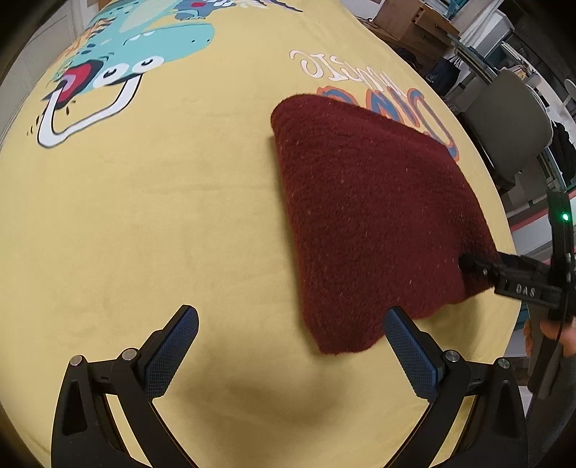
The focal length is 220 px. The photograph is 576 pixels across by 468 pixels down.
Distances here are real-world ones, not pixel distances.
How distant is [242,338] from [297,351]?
0.164 feet

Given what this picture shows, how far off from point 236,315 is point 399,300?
13.8 cm

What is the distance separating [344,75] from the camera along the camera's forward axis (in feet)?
1.074

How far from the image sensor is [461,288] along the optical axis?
0.189 m

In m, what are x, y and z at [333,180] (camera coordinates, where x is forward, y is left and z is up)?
(0.167, -0.034, 0.049)

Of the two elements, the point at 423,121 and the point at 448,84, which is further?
the point at 448,84

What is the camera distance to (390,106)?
1.074ft

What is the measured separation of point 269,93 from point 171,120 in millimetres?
141

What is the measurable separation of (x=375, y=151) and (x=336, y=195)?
66 millimetres

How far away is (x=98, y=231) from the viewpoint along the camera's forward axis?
0.170 metres

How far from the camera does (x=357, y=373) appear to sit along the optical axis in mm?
196

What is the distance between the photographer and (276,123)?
0.623 ft

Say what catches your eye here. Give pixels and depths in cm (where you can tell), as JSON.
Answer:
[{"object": "yellow cloth", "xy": [144, 216], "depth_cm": 18.3}, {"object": "dark red knitted garment", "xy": [374, 220], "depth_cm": 16.8}, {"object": "grey chair", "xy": [508, 122]}]

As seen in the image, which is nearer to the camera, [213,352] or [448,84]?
[213,352]

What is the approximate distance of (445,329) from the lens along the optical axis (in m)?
0.231

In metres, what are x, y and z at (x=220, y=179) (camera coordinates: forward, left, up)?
(0.210, 0.070, 0.065)

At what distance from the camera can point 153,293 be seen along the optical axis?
6.62 inches

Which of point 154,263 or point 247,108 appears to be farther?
point 247,108
